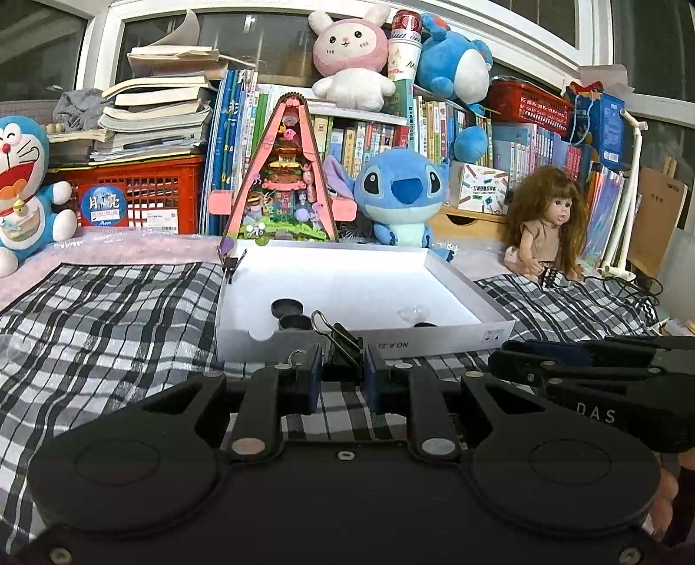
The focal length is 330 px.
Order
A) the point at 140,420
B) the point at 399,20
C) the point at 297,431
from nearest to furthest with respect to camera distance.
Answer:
the point at 140,420 → the point at 297,431 → the point at 399,20

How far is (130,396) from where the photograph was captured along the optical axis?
0.622 ft

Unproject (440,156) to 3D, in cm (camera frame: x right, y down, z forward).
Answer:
(19.7, -24.3, 62.5)

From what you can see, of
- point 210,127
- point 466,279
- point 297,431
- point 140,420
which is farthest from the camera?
point 210,127

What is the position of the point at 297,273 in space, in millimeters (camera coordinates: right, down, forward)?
(-63, -1, 420)

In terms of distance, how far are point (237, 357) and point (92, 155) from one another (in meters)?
0.447

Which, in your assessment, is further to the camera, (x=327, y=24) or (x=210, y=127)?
(x=327, y=24)

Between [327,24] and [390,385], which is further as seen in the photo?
[327,24]

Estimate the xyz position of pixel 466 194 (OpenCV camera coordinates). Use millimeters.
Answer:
(243, -158, 606)

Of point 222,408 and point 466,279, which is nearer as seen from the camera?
point 222,408

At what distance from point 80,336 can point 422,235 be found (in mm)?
482

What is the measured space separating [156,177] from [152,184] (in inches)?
0.70

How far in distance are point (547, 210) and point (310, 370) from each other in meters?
0.600

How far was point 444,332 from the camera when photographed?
287mm

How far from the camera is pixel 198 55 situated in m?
0.412

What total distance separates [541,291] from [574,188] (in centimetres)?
24.0

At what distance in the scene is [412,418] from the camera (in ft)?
0.232

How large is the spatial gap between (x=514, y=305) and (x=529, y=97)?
51.5 cm

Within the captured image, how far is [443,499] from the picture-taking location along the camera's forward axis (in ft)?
0.144

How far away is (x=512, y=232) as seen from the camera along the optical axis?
602mm

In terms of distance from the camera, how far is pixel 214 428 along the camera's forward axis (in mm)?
73

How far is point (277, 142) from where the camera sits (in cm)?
42.5

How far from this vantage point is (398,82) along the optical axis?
0.553 metres
